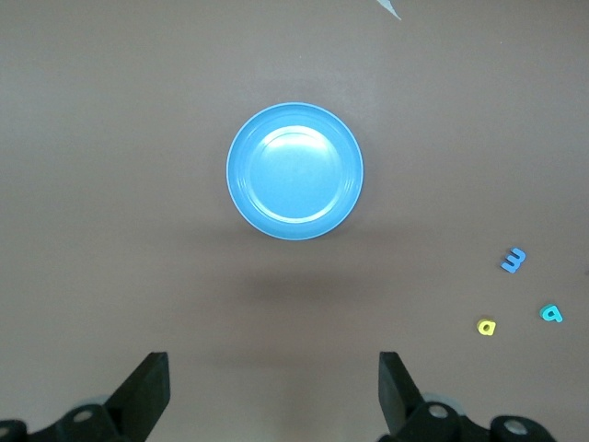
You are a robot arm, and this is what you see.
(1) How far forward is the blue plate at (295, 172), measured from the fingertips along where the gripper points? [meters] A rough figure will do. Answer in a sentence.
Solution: The along-axis distance from the fingertips to the blue plate at (295, 172) works out to 0.38 meters.
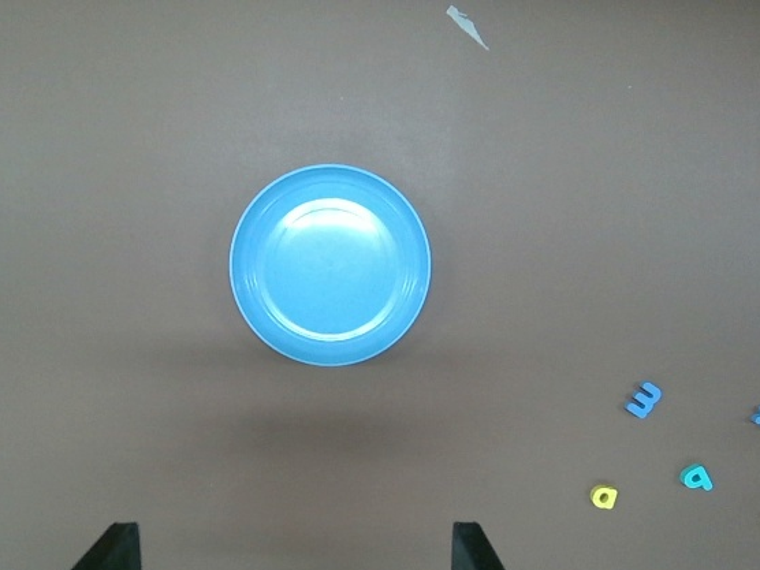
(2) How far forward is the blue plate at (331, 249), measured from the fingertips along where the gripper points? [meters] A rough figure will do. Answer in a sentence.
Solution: The along-axis distance from the fingertips to the blue plate at (331, 249) works out to 0.38 meters.
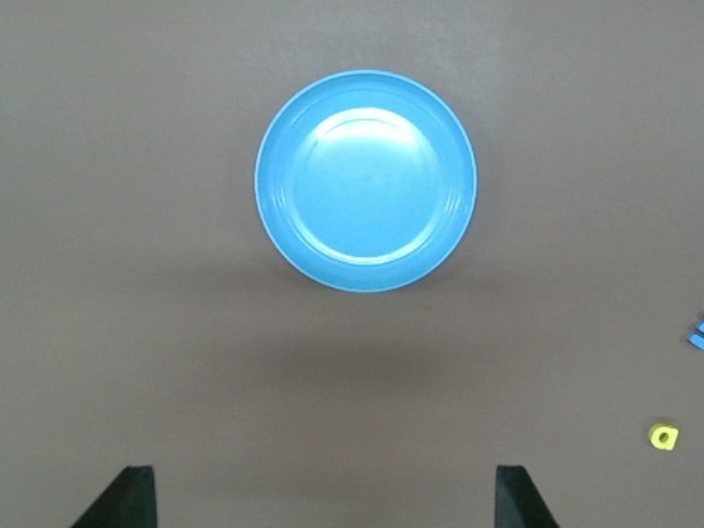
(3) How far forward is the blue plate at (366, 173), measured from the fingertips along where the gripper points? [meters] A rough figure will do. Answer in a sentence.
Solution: The along-axis distance from the fingertips to the blue plate at (366, 173) works out to 0.38 meters.
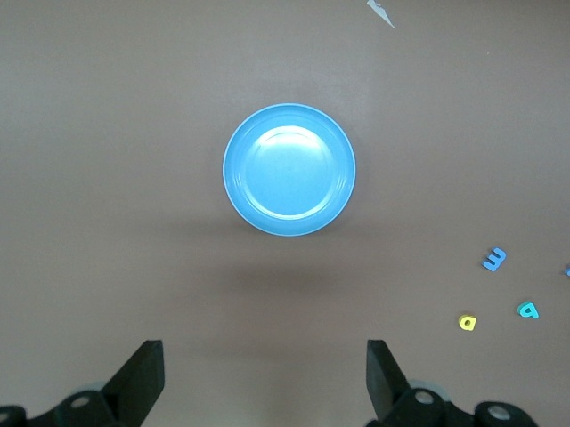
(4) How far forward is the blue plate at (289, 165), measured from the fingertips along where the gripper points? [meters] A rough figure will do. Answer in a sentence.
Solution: The along-axis distance from the fingertips to the blue plate at (289, 165) works out to 0.38 meters.
